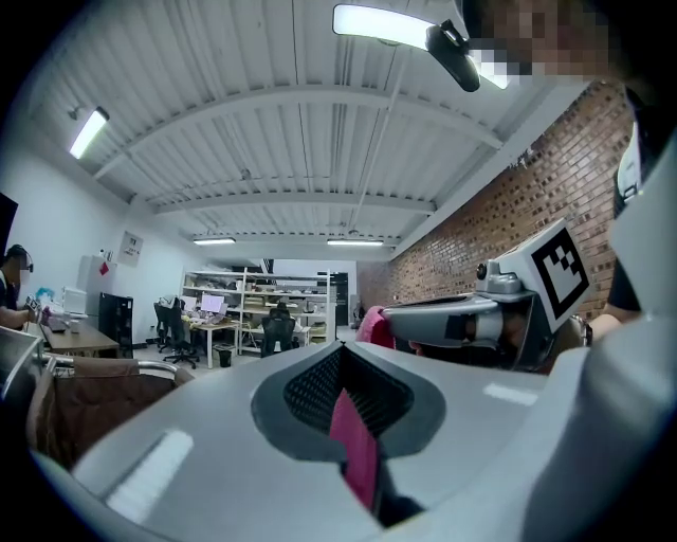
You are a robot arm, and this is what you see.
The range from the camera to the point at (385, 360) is 3 inches.
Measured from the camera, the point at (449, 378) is 2 inches away.
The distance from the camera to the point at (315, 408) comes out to 3 inches.
